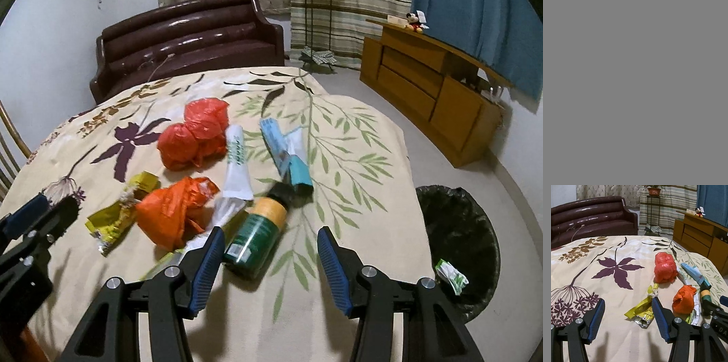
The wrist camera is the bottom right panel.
Q: the depth at the flowery cloth seen at (562, 280), in inches? Round it.
A: 8
Q: Compare the depth of the wooden cabinet seen at (705, 239) and the yellow wrapper seen at (641, 309); which is closer to the camera?
A: yellow wrapper
Q: I want to know how far the yellow wrapper seen at (641, 309) is from the wooden cabinet seen at (705, 239). In inches, please. Round it.
A: 65
Q: From the toy mouse seen at (699, 212), how far is the dark brown sofa seen at (589, 217), in inches? Round it.
A: 86
Q: Work out how far pixel (581, 282) is from the flowery cloth seen at (562, 280). In inches, please. Round it.
A: 2
Q: how far pixel (612, 336) from pixel (578, 275)
In inches, please. Round it.
A: 7
Q: Quick one: depth of the dark brown sofa seen at (589, 217), in inches? Round it.
A: 71
Q: Which is nearer in depth, pixel (578, 275) or the toy mouse seen at (699, 212)?
A: pixel (578, 275)
